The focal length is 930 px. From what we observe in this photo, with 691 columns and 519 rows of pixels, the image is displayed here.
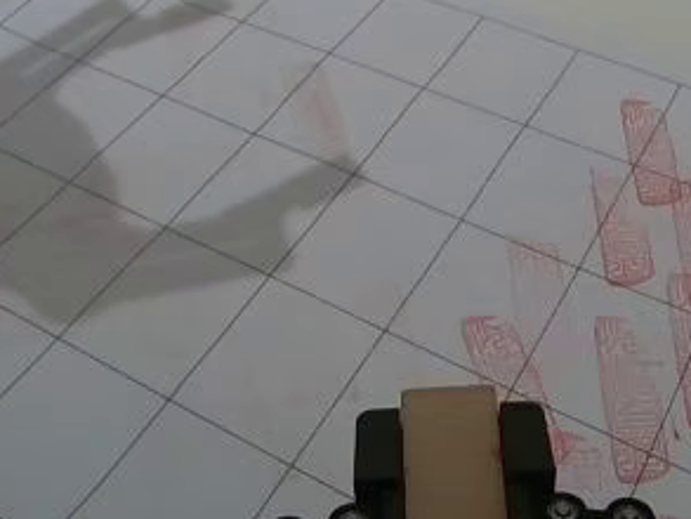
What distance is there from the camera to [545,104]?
294mm

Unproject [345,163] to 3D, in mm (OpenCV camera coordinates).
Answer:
(0, -30, 290)

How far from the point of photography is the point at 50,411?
10.18 inches

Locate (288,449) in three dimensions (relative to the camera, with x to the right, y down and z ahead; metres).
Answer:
(-0.014, 0.048, 0.244)

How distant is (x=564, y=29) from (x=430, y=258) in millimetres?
104

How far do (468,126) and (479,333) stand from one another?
74 mm

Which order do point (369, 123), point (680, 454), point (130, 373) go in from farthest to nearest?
point (369, 123)
point (130, 373)
point (680, 454)

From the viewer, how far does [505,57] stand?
308 mm

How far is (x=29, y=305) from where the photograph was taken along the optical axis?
0.276 metres

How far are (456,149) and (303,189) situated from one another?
4.9cm

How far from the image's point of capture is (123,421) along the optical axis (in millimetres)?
254

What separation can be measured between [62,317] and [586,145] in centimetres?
16.4

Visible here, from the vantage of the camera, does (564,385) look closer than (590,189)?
Yes

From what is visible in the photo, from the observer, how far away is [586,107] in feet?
0.960

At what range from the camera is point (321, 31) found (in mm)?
321

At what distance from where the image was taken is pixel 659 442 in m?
0.231

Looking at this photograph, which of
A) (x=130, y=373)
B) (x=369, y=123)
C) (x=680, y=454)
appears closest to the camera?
(x=680, y=454)

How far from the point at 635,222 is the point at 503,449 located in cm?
13.0

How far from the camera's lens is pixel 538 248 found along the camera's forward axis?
26.5 centimetres

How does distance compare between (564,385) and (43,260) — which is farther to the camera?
(43,260)

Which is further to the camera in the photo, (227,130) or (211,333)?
(227,130)

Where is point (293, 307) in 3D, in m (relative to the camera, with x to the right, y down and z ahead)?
(-0.014, 0.013, 0.265)

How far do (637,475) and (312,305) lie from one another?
9.8 cm
